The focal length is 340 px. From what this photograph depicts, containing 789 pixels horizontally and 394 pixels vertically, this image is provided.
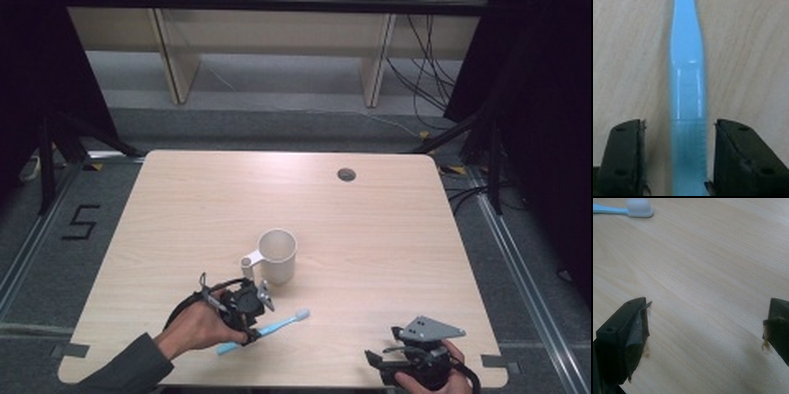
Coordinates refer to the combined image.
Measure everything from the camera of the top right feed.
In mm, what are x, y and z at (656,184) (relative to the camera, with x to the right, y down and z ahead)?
(-12, 31, 118)

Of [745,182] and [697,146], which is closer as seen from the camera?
[745,182]

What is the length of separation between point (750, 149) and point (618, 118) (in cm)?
5.4

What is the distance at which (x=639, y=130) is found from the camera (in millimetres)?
92

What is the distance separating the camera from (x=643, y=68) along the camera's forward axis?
12.0 centimetres

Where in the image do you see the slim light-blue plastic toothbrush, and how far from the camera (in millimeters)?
(689, 101), 118 millimeters

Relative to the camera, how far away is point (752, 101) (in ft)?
0.411

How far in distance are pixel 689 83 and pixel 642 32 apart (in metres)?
0.025

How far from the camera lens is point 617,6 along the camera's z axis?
4.72 inches

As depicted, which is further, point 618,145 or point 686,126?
point 686,126

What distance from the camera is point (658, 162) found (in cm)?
11.4

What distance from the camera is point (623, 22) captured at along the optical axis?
120mm

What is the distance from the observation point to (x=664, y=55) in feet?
0.399

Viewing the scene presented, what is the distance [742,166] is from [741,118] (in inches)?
1.88

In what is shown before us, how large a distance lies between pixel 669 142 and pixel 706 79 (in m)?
0.026

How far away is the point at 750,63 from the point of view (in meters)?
0.126

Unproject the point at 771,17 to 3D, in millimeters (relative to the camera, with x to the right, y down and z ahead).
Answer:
(28, -28, 127)
